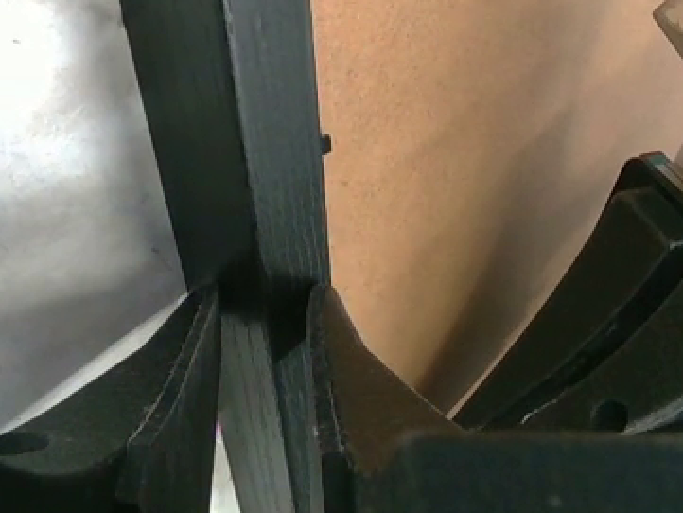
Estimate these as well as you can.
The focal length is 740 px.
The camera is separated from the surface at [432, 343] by 9.7 in.
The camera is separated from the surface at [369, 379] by 3.8 in.
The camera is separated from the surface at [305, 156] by 5.2 in.
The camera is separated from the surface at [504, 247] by 10.3 in.
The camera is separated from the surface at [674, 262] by 7.2 in.
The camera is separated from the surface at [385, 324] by 8.4 in.
